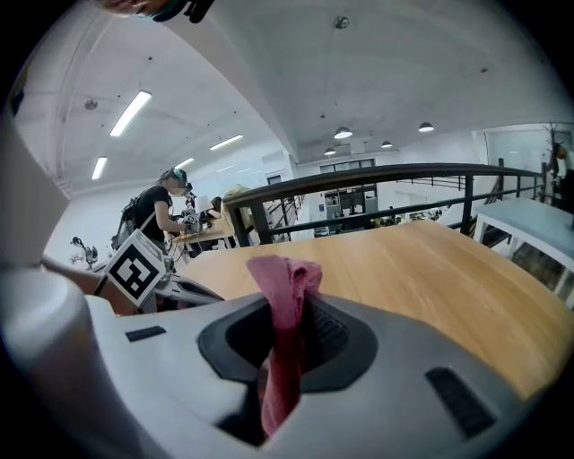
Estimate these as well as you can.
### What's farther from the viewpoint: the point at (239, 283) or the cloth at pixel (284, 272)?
point at (239, 283)

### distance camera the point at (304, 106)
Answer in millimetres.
2987

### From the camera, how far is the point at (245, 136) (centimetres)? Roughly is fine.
421

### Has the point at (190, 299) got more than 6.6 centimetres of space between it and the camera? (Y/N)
Y

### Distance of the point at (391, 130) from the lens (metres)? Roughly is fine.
4.13

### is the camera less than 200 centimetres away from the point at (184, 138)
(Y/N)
N

